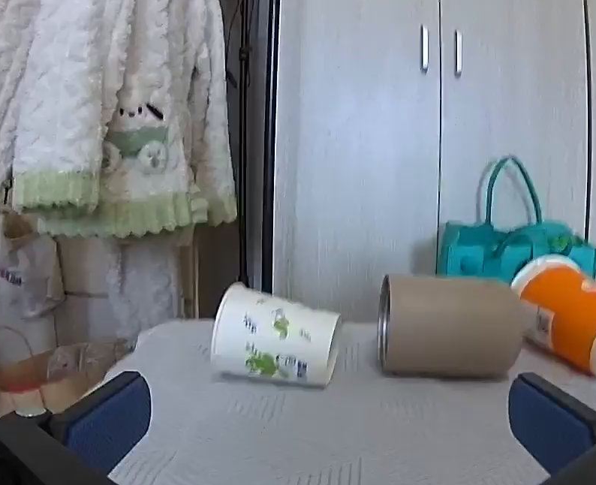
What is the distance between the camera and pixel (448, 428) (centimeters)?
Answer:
31.8 cm
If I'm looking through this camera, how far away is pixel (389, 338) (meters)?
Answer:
0.383 m
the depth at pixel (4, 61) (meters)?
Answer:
0.829 m
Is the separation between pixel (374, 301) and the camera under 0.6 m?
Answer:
no
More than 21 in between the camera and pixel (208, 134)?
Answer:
yes
